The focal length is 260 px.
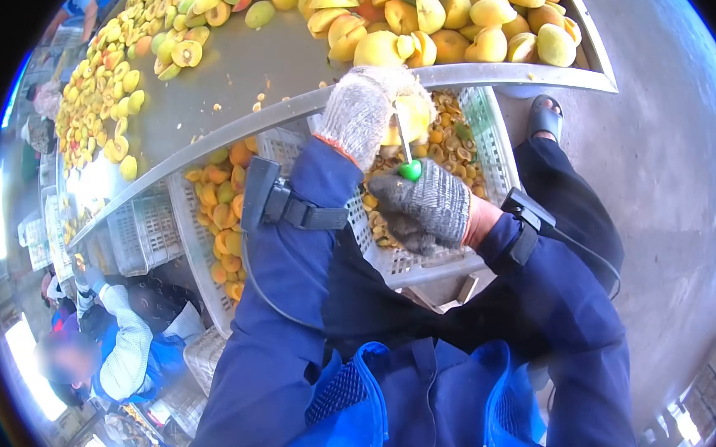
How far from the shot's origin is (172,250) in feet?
2.683

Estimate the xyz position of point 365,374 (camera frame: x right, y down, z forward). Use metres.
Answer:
(0.005, 0.146, 0.218)

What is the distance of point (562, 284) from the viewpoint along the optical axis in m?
0.198

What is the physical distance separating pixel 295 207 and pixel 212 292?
1.958 ft

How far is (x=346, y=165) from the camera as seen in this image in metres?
0.222

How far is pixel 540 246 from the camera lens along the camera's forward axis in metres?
0.224

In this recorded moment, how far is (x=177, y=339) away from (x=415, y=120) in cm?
102.3

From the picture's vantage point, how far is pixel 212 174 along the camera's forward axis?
58.3cm

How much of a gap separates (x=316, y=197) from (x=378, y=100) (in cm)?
10.0

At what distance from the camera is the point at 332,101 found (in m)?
0.202

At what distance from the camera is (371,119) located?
0.193 m

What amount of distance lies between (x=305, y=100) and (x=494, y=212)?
0.834 feet

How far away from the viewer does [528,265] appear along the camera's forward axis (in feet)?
0.731

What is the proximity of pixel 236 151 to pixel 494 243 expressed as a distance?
23.87 inches

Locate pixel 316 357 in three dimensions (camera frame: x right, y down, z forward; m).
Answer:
(-0.052, 0.157, 0.269)

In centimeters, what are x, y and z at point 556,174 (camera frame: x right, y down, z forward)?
(38.3, -10.3, 37.9)

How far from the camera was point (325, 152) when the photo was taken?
21.2 centimetres
